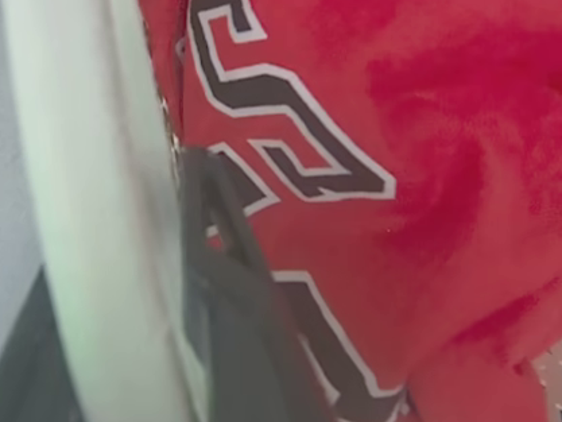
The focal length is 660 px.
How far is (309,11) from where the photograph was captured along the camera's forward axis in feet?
0.586

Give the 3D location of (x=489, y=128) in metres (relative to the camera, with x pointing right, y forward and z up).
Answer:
(0.055, 0.187, 0.023)

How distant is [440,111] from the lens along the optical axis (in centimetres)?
18.6

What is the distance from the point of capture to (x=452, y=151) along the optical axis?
0.186m

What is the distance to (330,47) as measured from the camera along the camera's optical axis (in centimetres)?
18.1

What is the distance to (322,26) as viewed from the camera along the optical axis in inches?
7.08

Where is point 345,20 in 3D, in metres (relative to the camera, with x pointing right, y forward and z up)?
(0.018, 0.180, 0.052)

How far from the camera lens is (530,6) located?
0.184m

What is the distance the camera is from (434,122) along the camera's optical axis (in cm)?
18.5

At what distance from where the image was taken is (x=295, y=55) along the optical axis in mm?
180

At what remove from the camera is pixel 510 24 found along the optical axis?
18.5cm
